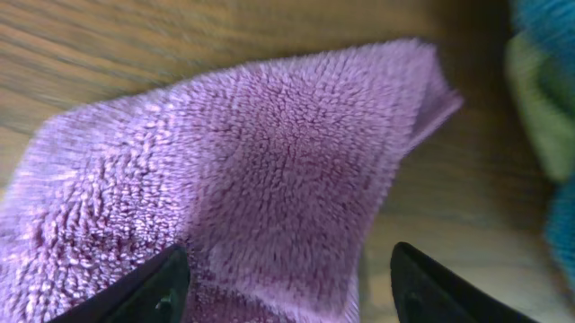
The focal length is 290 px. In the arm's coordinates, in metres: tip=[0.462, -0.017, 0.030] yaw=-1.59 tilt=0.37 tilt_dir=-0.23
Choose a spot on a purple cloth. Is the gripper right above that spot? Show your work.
Purple cloth: pixel (234, 164)
Where the gripper would land: (279, 240)
Gap right in the picture ~ -0.019 m
Gap up in the picture ~ 0.031 m
Picture right, in the arm's axes = (cos(yaw), sin(yaw)) = (cos(-1.59), sin(-1.59)) = (-0.019, -1.000)
Picture up, in the arm's axes = (-sin(yaw), cos(yaw)) = (1.000, -0.019)
Move = gap right * picture right + gap up * picture up = -0.019 * (-0.019, -1.000) + 0.031 * (1.000, -0.019) = (0.031, 0.018) m
Target = tip + move = (0.462, -0.017) + (0.031, 0.018) = (0.493, 0.001) m
Length of the move = sqrt(0.031**2 + 0.018**2) = 0.036 m
Lined up (within 0.02 m)? 0.036 >= 0.02, so no
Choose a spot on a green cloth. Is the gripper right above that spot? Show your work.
Green cloth: pixel (542, 86)
Where the gripper would land: (279, 240)
Gap right in the picture ~ 0.092 m
Gap up in the picture ~ 0.061 m
Picture right, in the arm's axes = (cos(yaw), sin(yaw)) = (cos(-1.59), sin(-1.59)) = (-0.019, -1.000)
Picture up, in the arm's axes = (-sin(yaw), cos(yaw)) = (1.000, -0.019)
Move = gap right * picture right + gap up * picture up = 0.092 * (-0.019, -1.000) + 0.061 * (1.000, -0.019) = (0.059, -0.093) m
Target = tip + move = (0.462, -0.017) + (0.059, -0.093) = (0.521, -0.110) m
Length of the move = sqrt(0.059**2 + (-0.093)**2) = 0.110 m
Lined up (within 0.02 m)? 0.110 >= 0.02, so no
